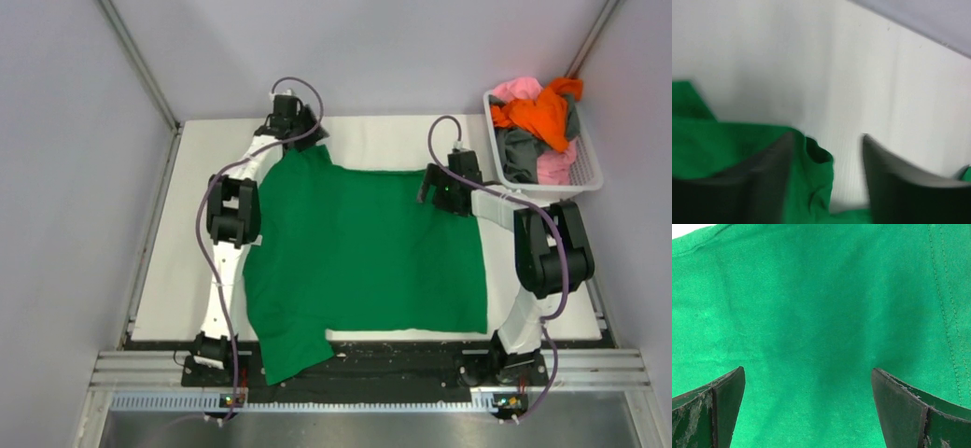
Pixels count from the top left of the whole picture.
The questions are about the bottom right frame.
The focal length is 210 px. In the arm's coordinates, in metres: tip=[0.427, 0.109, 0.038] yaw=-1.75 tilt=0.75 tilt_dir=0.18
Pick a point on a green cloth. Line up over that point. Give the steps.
Green cloth: pixel (811, 297)
Spot straight below the gripper: (814, 366)
Offset right in the image ≈ -0.002 m
Offset up in the image ≈ 0.051 m
Image right, in the arm's axes = (cos(yaw), sin(yaw)) = (cos(-1.75), sin(-1.75)) = (-0.178, -0.984)
Image up, in the arm's axes = (-sin(yaw), cos(yaw)) = (0.984, -0.178)
Move = offset right × image right + offset up × image up = -0.002 × (-0.178, -0.984) + 0.051 × (0.984, -0.178) = (0.051, -0.007) m
Goal = tip + move = (0.427, 0.109) + (0.051, -0.007) = (0.478, 0.102) m
Distance to move = √(0.051² + (-0.007)²) = 0.051 m
Lined up before moving (within 0.02 m)? 0.051 ≥ 0.02, so no
